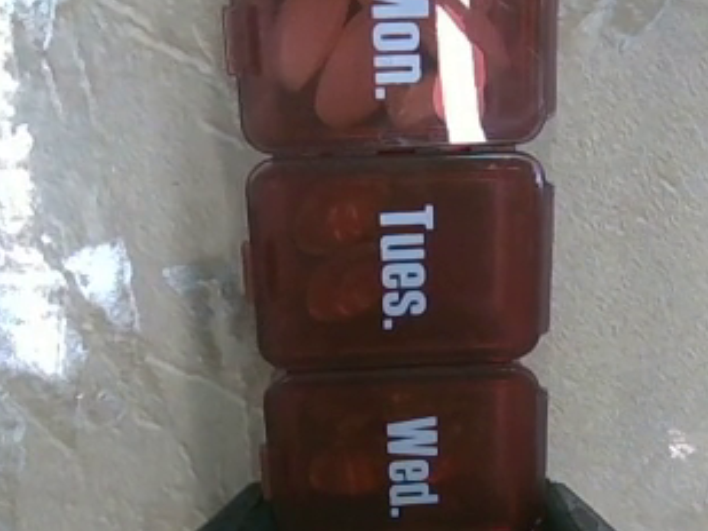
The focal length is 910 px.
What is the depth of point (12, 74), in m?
0.12
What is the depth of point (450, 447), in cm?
12.7
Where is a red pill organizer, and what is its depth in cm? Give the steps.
Location: (388, 26)
Opposite edges: (227, 29), (553, 29)
Span in pixels = 553 - 227 = 326 px
Real span: about 4.0 cm
Distance = focal length * real span / span in pixels = 910 * 4.0 / 326 = 11.2 cm
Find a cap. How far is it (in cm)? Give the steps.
Location: (408, 458)
Opposite edges: (263, 466), (543, 455)
Span in pixels = sqrt((543 - 263)^2 + (466 - 455)^2) = 280 px
Real span: about 4.0 cm
Distance = focal length * real span / span in pixels = 910 * 4.0 / 280 = 13.0 cm
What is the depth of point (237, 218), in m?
0.14
